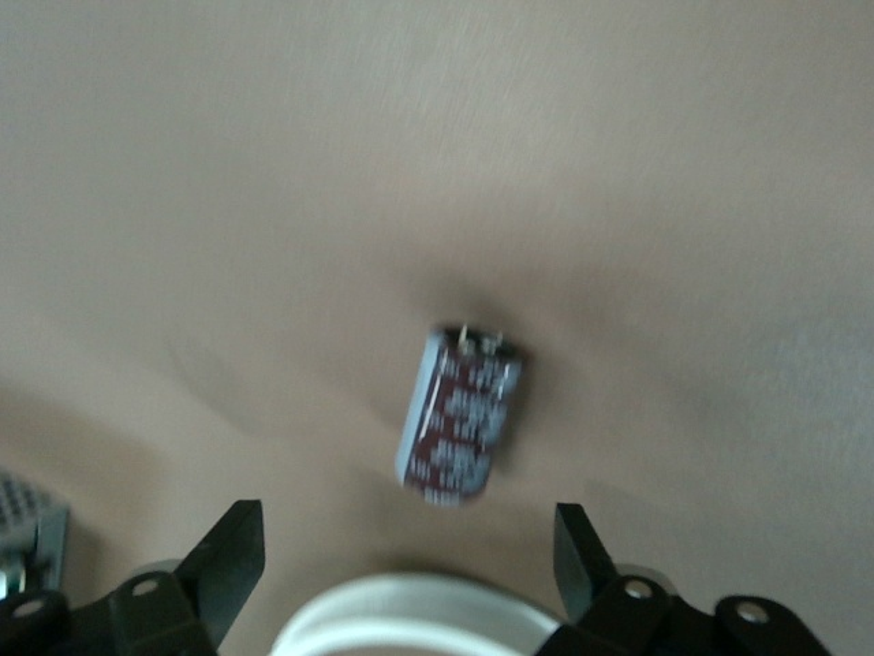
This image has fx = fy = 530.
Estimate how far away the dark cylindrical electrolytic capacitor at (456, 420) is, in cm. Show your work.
Physical size ≈ 5.3 cm
Edges: (434, 503), (480, 331)
Apparent size = √((480 - 434)² + (503 - 331)²) = 178 px
Distance = focal length × physical size / apparent size = 530 × 5.3 / 178 = 15.8 cm
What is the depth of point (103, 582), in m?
0.23
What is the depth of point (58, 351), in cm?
20.6
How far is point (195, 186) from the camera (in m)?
0.17
